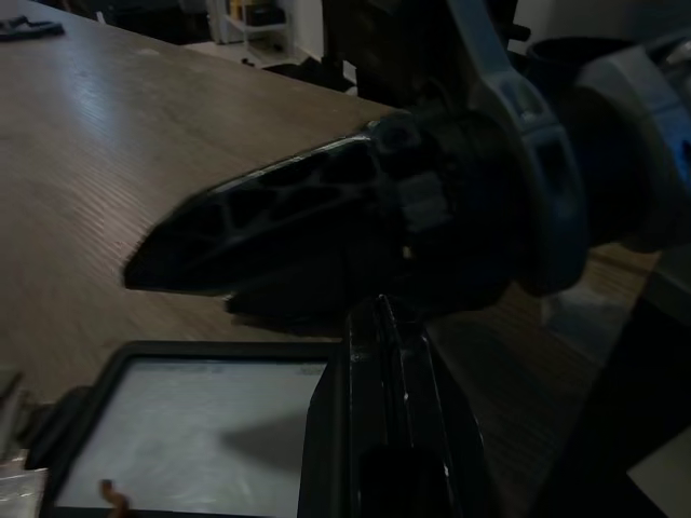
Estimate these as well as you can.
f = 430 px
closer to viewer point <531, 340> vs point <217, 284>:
point <217, 284>
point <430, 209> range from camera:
4.0 inches
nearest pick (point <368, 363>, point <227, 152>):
point <368, 363>
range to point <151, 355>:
6.6 inches
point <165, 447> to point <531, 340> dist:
5.5 inches
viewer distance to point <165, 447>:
5.5 inches
